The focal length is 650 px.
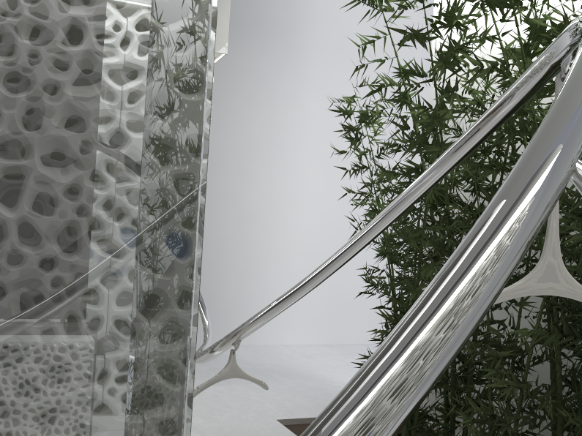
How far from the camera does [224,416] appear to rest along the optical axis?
5253 mm

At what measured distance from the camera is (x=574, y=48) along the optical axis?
4.28 ft

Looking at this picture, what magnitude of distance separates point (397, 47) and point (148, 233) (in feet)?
29.3

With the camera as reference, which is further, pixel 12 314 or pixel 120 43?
pixel 120 43

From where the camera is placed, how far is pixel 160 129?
4.65 ft

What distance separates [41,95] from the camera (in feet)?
4.34

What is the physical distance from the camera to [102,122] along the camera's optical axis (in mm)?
1369

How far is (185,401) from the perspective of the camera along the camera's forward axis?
1435 mm

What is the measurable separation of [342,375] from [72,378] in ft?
19.9

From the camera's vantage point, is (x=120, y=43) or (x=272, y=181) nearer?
(x=120, y=43)

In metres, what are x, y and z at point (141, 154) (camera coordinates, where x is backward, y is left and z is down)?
(-1.40, 0.32, -0.14)

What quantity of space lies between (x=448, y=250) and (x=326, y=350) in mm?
4980

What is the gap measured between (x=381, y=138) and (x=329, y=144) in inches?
33.6

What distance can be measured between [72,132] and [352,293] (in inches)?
326

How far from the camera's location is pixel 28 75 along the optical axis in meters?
1.32

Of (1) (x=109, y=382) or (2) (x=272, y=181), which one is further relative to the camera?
(2) (x=272, y=181)

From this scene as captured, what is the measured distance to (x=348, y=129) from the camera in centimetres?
504

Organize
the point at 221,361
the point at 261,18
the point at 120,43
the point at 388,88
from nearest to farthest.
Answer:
1. the point at 120,43
2. the point at 221,361
3. the point at 261,18
4. the point at 388,88

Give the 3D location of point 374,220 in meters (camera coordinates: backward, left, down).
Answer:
(-2.34, -0.30, 0.01)

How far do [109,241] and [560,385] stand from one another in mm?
2913

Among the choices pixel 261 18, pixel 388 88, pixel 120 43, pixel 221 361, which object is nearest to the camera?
pixel 120 43

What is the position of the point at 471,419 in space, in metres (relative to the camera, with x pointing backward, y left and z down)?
(-3.50, -0.98, 1.10)

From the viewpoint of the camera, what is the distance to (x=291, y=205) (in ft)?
29.7
